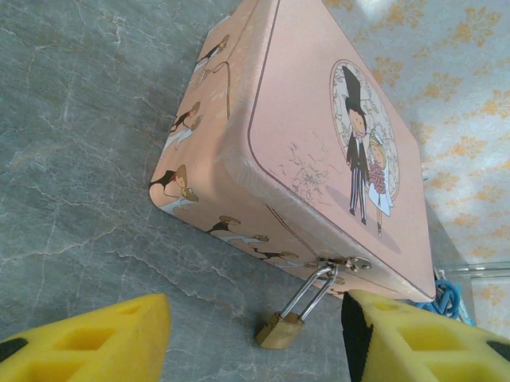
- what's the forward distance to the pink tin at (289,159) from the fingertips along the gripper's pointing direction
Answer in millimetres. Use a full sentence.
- For the fingertips to be even with the pink tin at (289,159), the arm must advance 77 mm.
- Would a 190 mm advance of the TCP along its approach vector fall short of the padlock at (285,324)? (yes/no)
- no
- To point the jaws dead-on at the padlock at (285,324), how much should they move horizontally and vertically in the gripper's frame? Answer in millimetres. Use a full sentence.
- The alignment correction needed for the padlock at (285,324) in the gripper frame is 21 mm right and 104 mm down.
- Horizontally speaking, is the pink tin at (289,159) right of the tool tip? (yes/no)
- yes
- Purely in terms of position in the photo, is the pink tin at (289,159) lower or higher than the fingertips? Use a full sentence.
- The pink tin at (289,159) is higher in the photo.
